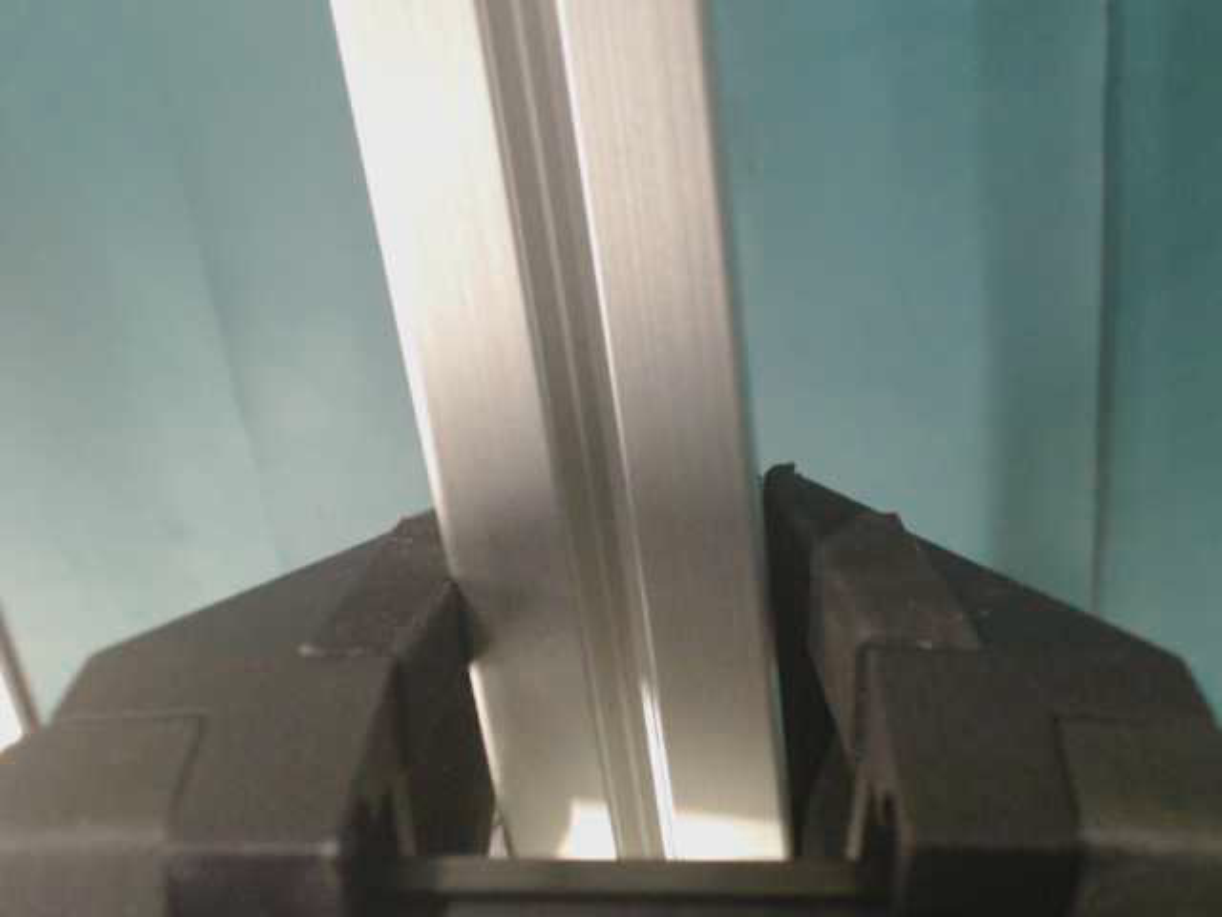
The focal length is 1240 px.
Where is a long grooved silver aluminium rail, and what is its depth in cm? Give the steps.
Pixel: (537, 132)
Edges: (426, 443), (742, 407)
Apparent size = √((742 - 426)² + (443 - 407)²) = 318 px
True size ≈ 2.9 cm
Distance from the camera = focal length · true size / apparent size = 1240 · 2.9 / 318 = 11.3 cm
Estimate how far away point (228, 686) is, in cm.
9.0
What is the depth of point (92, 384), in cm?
48.3
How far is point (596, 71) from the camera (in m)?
0.10
